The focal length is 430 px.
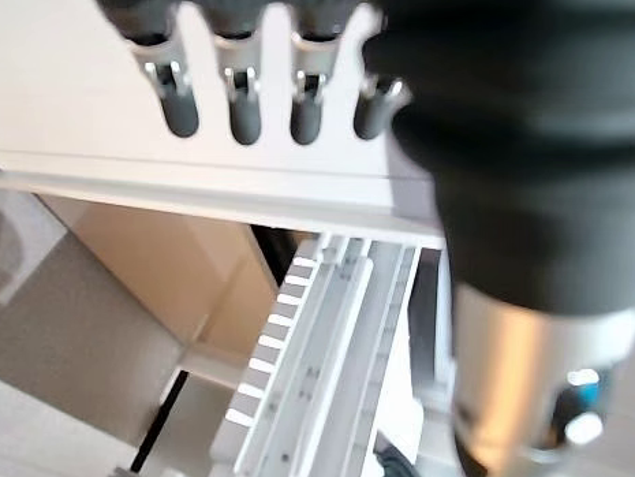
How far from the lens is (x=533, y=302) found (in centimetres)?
6.7

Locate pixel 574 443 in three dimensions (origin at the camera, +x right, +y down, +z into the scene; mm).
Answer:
(50, 40, 85)

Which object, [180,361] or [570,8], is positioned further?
[180,361]

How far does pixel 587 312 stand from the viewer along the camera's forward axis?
0.066m

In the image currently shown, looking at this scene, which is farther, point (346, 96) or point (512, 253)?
point (346, 96)

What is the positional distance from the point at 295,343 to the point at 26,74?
44.6cm

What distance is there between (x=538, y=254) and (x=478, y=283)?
1.2 centimetres

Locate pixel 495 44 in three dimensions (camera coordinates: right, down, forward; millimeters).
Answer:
(20, -22, 51)

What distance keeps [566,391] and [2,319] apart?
1.021m

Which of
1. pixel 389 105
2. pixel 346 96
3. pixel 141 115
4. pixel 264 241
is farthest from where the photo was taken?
pixel 264 241

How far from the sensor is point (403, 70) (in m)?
0.063

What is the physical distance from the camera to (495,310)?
7.2 cm

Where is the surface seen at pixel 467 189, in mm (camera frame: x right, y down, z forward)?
(21, -7, 62)

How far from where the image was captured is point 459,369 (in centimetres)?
9.0

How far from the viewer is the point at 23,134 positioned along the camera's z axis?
61.9 centimetres

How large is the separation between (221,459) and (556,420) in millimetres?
367

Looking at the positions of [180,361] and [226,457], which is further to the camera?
[180,361]

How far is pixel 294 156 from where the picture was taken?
0.425 m

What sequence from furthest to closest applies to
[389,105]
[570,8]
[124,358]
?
[124,358] → [389,105] → [570,8]

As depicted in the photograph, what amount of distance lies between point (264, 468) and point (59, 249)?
32.21 inches

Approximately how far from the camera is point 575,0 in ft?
0.152

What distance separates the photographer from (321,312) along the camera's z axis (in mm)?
481

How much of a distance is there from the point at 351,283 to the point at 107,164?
37.7cm
